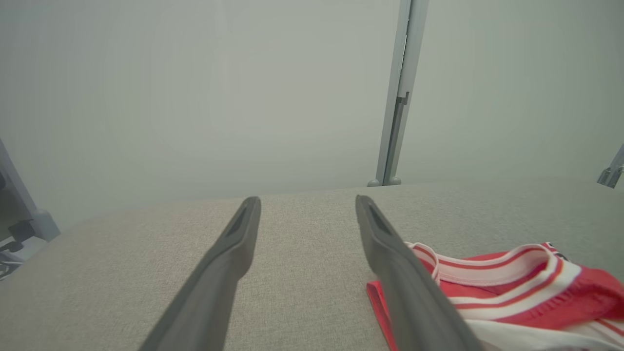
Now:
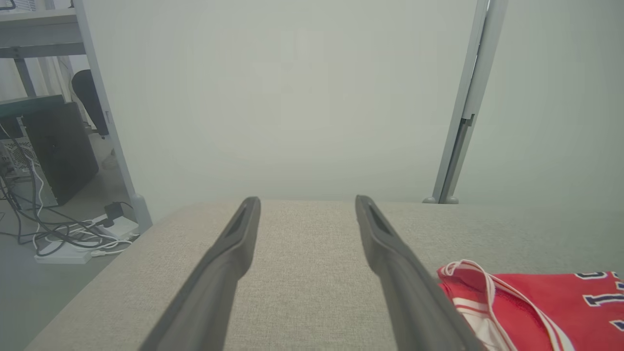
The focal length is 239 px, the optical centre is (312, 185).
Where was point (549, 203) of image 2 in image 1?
[482, 174]
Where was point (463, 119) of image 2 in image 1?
[398, 97]
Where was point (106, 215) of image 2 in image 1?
[12, 238]
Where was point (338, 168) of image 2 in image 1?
[277, 158]
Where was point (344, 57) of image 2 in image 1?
[269, 32]
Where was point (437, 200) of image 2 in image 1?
[380, 182]
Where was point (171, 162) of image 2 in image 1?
[74, 167]
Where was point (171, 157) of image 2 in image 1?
[73, 161]
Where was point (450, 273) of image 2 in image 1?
hidden
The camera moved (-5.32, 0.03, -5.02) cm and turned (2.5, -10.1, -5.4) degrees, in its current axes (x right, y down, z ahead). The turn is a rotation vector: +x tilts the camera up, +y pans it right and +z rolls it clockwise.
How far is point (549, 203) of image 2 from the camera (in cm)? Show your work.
In image 1: (482, 174)
Lens distortion: too large to triangulate
Depth by eye ≈ 75.4 cm
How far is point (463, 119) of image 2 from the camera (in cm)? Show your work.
In image 1: (398, 97)
Lens distortion: small
Corrected for the turn = (398, 97) rotated by (-2.5, 10.1, 5.4) degrees = (456, 113)
Disparity in x = 456 − 463 = -7 px, too small to triangulate
Depth by eye ≈ 67.7 cm
